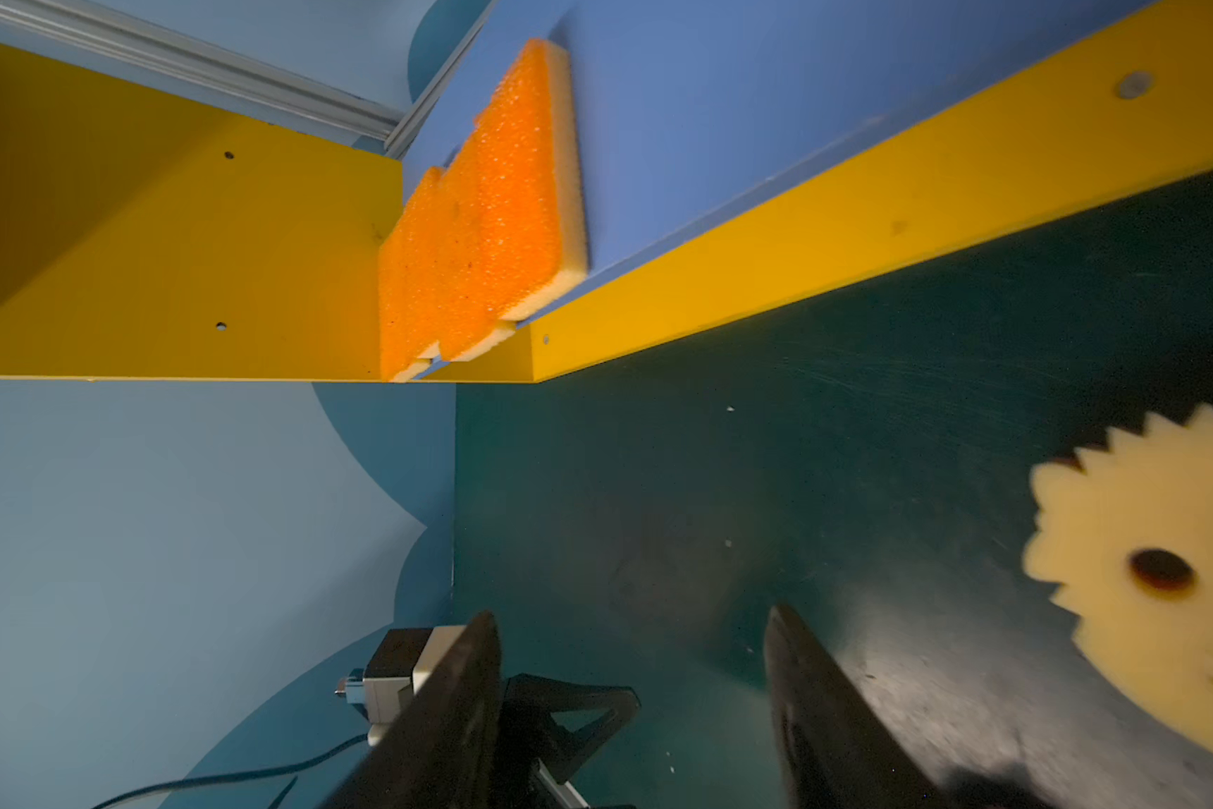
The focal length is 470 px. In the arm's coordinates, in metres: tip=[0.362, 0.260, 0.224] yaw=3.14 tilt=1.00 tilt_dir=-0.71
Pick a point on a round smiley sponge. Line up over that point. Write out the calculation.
Round smiley sponge: at (1161, 544)
Where the gripper would land: (950, 502)
Gap right in the picture ≈ 0.070 m
Gap up in the picture ≈ 0.000 m
Picture right, in the arm's axes = (cos(yaw), sin(yaw)) = (cos(3.14), sin(3.14)) = (-1.000, 0.002)
Picture up, in the arm's axes = (-sin(yaw), cos(yaw)) = (-0.002, -1.000)
Move = gap right × picture right + gap up × picture up = 0.070 × (-1.000, 0.002) + 0.000 × (-0.002, -1.000) = (-0.070, 0.000) m
Target = tip + move = (0.362, 0.260) + (-0.070, 0.000) = (0.292, 0.260) m
Length of the move = √((-0.070)² + 0.000²) = 0.070 m
Lined up before the move (within 0.02 m)? 0.070 ≥ 0.02, so no
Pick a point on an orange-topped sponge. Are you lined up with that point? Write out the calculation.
Orange-topped sponge: at (409, 252)
Where the gripper would land: (950, 502)
Gap right in the picture ≈ -0.292 m
Gap up in the picture ≈ 0.158 m
Picture right, in the arm's axes = (cos(yaw), sin(yaw)) = (cos(3.14), sin(3.14)) = (-1.000, 0.002)
Picture up, in the arm's axes = (-sin(yaw), cos(yaw)) = (-0.002, -1.000)
Move = gap right × picture right + gap up × picture up = -0.292 × (-1.000, 0.002) + 0.158 × (-0.002, -1.000) = (0.292, -0.159) m
Target = tip + move = (0.362, 0.260) + (0.292, -0.159) = (0.654, 0.101) m
Length of the move = √(0.292² + (-0.159)²) = 0.332 m
Lined up (within 0.02 m)? 0.332 ≥ 0.02, so no
